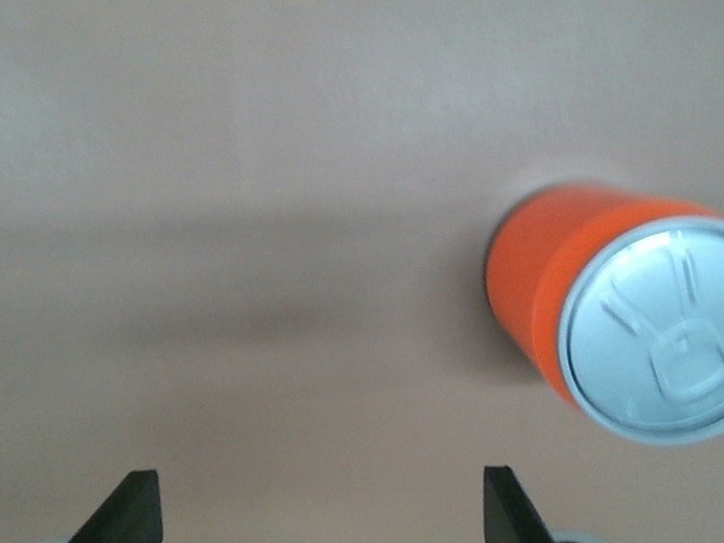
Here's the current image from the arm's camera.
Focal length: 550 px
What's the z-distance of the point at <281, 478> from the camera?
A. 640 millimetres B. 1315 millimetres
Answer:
A
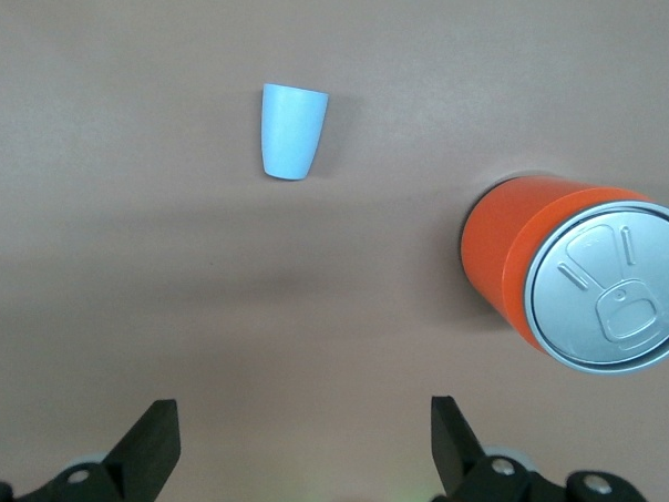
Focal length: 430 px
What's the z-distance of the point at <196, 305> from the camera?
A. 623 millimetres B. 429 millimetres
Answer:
A
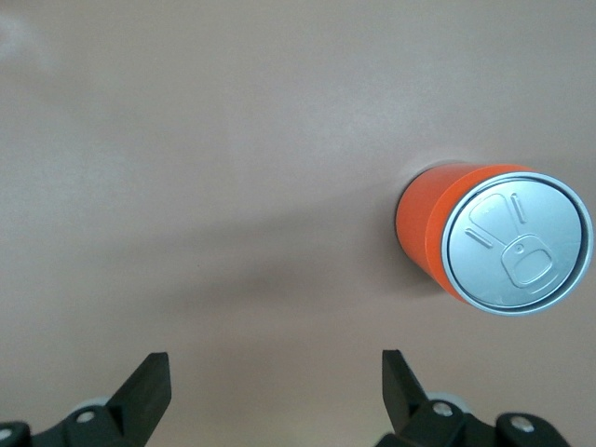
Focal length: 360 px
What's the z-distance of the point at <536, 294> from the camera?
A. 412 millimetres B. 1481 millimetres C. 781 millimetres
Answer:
A
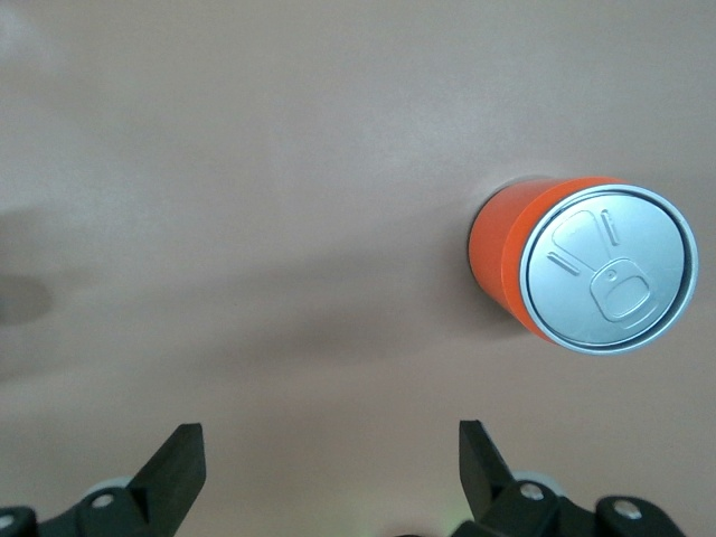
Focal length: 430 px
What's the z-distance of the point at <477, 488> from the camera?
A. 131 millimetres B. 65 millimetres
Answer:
A
